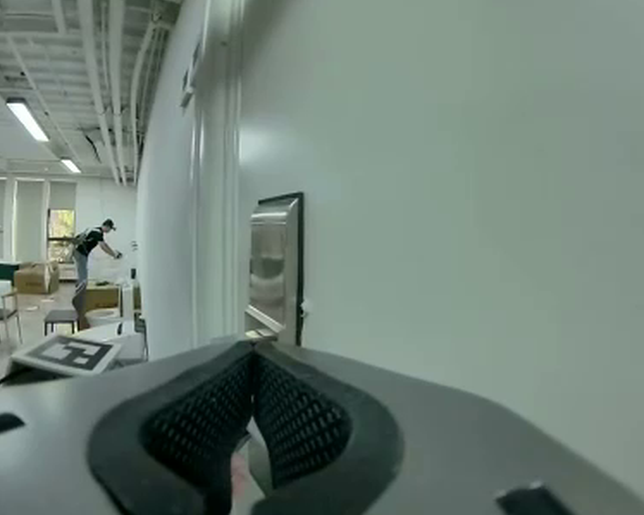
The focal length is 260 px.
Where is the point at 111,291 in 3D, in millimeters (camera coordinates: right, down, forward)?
(-2407, 490, 2415)

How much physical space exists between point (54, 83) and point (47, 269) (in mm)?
3066

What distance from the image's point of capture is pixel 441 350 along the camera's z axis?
0.123m

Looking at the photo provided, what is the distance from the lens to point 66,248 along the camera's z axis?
287.0 cm

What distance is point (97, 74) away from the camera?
3.589 ft

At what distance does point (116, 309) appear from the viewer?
2395 millimetres

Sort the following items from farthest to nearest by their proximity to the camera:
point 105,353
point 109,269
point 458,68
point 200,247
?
point 109,269
point 200,247
point 105,353
point 458,68

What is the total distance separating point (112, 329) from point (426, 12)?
8.570 feet

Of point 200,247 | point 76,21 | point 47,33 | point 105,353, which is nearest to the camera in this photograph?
point 105,353

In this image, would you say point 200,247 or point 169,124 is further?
point 169,124

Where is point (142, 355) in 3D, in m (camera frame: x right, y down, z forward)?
(-1.488, 0.911, 1.864)

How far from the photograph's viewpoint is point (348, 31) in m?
0.141

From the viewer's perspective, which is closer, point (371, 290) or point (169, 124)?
point (371, 290)

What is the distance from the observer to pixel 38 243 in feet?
8.665

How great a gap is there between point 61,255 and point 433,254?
16.065 feet

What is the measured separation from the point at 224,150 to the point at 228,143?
0.010 meters

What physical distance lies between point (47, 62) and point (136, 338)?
101.19 inches

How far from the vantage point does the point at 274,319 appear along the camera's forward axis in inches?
8.36

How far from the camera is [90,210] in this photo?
2.905 metres

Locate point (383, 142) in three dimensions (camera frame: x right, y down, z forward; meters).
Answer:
(0.036, -0.063, 0.138)

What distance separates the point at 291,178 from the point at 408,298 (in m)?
0.129

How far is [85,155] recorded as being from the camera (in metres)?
2.513

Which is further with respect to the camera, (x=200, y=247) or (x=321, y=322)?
(x=200, y=247)
